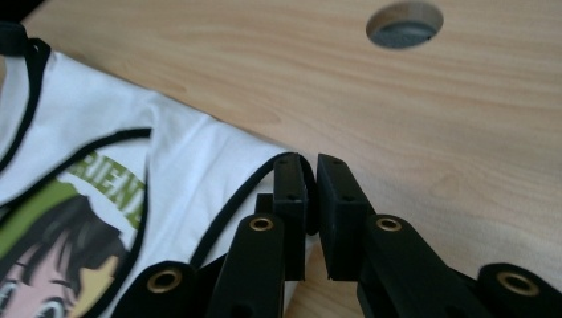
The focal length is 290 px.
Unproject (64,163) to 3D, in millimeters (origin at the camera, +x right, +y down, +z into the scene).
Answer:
(-178, 3, 236)

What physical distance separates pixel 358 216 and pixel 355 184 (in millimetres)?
12

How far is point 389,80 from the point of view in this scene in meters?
0.18

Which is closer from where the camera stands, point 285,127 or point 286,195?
point 286,195

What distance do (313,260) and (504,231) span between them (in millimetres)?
85

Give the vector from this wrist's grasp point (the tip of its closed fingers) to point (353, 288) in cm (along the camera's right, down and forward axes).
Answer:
(2.5, 5.1, 2.0)

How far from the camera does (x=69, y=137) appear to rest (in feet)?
0.81

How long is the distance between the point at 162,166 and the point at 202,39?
0.455ft

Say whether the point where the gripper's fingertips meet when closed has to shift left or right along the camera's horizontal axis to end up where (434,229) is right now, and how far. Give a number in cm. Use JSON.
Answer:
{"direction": "right", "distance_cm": 6.3}

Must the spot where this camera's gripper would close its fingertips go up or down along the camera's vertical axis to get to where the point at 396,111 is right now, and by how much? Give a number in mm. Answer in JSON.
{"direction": "up", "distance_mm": 36}

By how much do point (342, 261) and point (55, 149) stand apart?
272 millimetres

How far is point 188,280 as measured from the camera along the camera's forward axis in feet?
0.19

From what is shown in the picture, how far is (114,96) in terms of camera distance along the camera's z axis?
245 millimetres

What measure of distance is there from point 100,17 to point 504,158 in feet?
1.47

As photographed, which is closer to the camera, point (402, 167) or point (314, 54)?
point (402, 167)

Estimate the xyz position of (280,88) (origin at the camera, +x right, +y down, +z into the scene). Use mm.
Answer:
(0, -52, 207)

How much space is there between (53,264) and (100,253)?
0.04 metres

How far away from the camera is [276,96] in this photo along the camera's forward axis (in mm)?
205

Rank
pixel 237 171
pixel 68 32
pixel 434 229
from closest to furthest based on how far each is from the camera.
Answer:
1. pixel 434 229
2. pixel 237 171
3. pixel 68 32

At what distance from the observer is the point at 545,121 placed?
141mm

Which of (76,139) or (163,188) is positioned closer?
(163,188)

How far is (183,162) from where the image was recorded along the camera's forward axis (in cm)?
19.1

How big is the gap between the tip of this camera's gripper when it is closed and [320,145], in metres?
0.07

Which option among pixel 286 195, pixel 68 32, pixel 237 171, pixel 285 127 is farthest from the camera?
pixel 68 32

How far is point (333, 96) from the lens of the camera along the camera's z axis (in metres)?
0.19

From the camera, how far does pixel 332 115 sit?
18.2 cm

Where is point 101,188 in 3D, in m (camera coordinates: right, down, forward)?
(-0.132, 0.022, 0.212)
